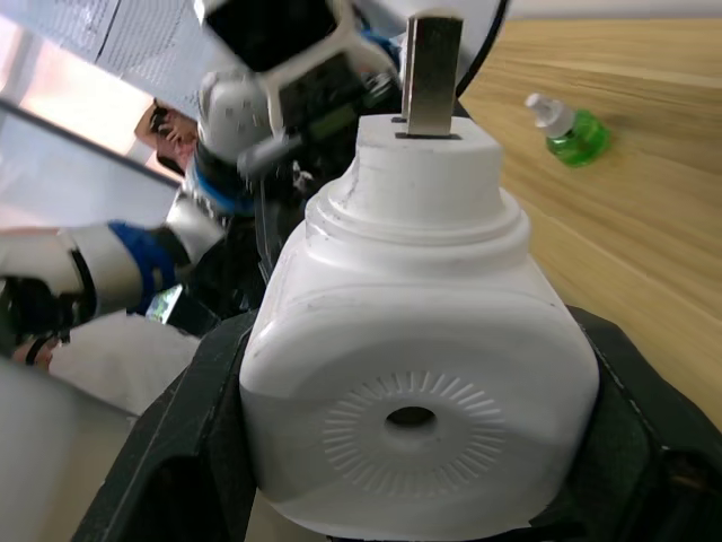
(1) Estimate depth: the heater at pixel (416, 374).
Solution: 66 millimetres
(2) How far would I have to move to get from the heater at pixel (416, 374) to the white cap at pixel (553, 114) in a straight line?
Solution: 360 millimetres
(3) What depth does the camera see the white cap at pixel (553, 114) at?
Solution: 360 millimetres
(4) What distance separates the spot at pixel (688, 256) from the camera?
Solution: 293 millimetres
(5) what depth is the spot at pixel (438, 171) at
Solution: 61 millimetres
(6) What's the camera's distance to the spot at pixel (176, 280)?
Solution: 344 millimetres
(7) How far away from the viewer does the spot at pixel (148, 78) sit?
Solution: 1157 millimetres
